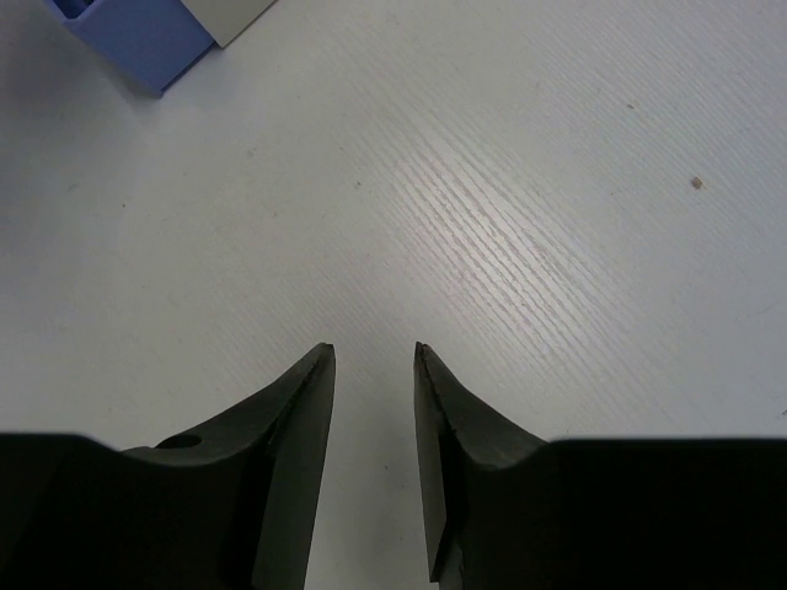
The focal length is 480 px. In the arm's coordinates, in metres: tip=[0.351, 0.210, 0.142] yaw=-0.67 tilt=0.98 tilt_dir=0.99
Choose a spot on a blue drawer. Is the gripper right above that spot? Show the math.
Blue drawer: at (135, 43)
Spot straight below the gripper: (409, 351)
Gap right in the image ≈ -0.149 m
Gap up in the image ≈ 0.167 m
Image right, in the arm's axes = (cos(yaw), sin(yaw)) = (cos(-0.67), sin(-0.67)) = (0.784, -0.621)
Image up, in the arm's axes = (-sin(yaw), cos(yaw)) = (0.621, 0.784)
Move = gap right × image right + gap up × image up = -0.149 × (0.784, -0.621) + 0.167 × (0.621, 0.784) = (-0.013, 0.223) m
New position = tip + move = (0.351, 0.210) + (-0.013, 0.223) = (0.338, 0.433) m
Distance to move = √((-0.013)² + 0.223²) = 0.223 m
Lined up (within 0.02 m)? 0.223 ≥ 0.02, so no
